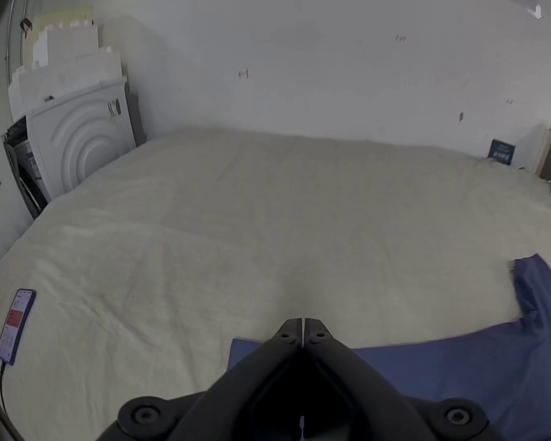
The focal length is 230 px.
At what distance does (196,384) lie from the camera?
20.2cm

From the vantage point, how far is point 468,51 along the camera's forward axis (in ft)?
1.767

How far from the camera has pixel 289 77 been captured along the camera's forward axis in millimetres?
833

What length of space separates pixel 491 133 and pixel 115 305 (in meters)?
1.437

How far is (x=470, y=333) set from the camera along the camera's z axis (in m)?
0.206

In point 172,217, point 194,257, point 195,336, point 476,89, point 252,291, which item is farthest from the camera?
point 476,89

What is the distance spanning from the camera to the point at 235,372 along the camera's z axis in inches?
2.64

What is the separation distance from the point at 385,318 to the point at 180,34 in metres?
1.269

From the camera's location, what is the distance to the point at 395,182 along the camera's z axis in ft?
1.786

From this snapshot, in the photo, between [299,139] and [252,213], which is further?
[299,139]

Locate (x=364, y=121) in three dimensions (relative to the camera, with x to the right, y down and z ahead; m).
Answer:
(0.371, -0.425, 0.869)

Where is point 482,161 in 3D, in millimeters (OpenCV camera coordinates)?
(899, -267, 705)

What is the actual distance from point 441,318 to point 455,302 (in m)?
0.042

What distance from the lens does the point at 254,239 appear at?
1.256 ft

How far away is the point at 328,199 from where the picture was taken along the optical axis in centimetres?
47.8

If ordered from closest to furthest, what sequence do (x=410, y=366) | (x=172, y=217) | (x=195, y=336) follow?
1. (x=410, y=366)
2. (x=195, y=336)
3. (x=172, y=217)

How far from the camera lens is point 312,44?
73.1cm

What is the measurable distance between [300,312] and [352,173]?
1.431ft

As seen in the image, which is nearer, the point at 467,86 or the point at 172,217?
the point at 172,217

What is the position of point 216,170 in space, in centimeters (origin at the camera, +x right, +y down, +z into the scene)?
(-16.2, -13.4, 60.4)

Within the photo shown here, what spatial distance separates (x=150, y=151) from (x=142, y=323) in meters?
0.720

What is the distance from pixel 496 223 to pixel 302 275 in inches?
19.73

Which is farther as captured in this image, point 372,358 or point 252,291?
point 252,291
